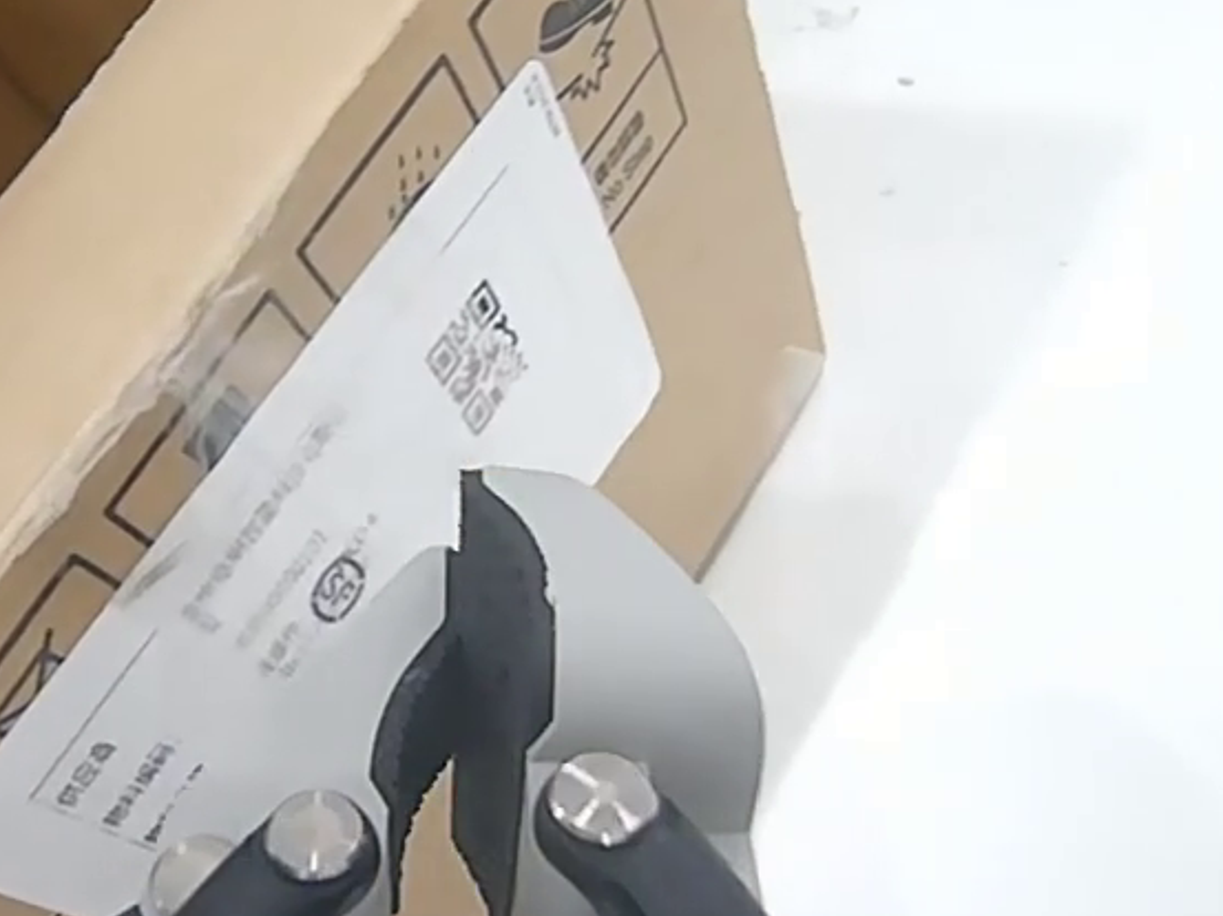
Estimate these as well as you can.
Estimate the actual length of the white label. Use meters. Digits only. 0.129
what is distance of the white label to the camera
Use meters. Digits only. 0.149
